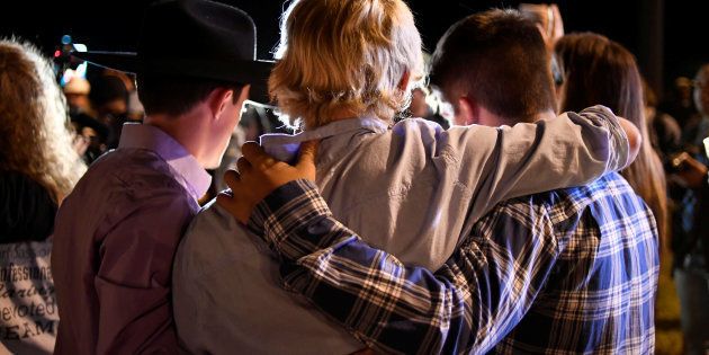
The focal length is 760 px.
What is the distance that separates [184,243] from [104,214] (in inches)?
12.0

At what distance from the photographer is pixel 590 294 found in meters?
1.57

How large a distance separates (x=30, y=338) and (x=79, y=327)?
95 cm

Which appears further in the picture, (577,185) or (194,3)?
(194,3)

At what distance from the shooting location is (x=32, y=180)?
2752 millimetres

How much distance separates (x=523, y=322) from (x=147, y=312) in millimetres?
805

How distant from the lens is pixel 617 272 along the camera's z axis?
1613mm

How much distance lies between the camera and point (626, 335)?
5.48ft

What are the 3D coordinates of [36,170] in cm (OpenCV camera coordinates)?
(-117, -2, 280)

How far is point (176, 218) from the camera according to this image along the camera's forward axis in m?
1.73

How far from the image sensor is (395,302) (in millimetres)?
1322

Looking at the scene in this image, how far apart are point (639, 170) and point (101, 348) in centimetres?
194

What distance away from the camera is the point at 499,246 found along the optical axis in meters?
1.40

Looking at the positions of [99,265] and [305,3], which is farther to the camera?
[99,265]

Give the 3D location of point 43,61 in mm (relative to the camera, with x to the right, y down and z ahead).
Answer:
(-1215, -453, 2961)

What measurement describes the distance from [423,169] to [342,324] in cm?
33

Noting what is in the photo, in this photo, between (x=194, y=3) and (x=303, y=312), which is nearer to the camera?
(x=303, y=312)

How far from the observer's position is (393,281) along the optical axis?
1330 mm

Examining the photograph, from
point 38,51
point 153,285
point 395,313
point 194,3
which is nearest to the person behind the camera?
point 395,313

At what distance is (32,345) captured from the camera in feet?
8.62

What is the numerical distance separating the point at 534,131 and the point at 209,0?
102 centimetres

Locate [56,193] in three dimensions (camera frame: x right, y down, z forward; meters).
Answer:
(-1.11, 0.06, 2.83)

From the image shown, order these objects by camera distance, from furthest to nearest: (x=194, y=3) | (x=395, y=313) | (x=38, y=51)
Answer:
(x=38, y=51), (x=194, y=3), (x=395, y=313)
